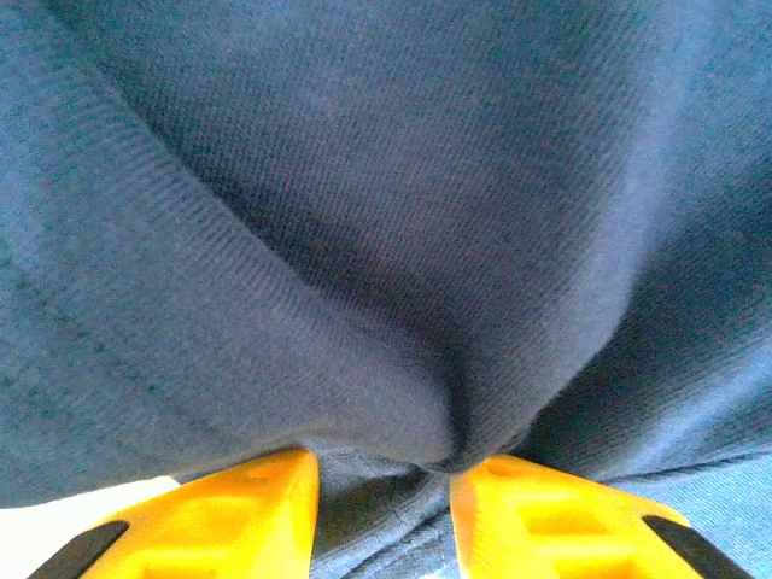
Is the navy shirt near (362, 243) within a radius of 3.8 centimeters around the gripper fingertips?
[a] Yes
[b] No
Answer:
b
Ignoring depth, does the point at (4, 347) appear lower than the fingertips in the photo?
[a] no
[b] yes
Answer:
a
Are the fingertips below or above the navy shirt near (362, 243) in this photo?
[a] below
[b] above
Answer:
a
